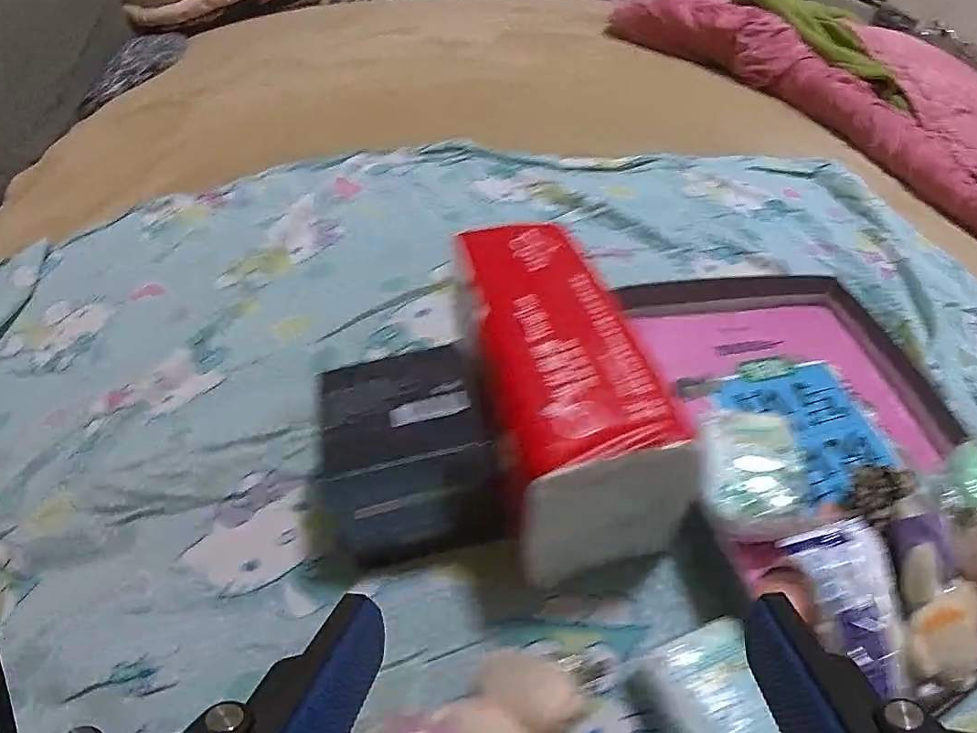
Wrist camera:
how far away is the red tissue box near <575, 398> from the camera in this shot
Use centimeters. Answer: Looks like 22.3 cm.
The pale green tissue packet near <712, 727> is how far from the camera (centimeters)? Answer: Somewhere near 20.2 cm.
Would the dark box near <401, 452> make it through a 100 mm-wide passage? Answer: yes
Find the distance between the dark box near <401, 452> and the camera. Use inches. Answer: Roughly 8.9 in from the viewpoint.
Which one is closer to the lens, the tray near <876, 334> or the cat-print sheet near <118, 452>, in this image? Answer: The cat-print sheet is closest.
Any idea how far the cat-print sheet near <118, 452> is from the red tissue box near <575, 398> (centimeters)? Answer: roughly 28.6 cm
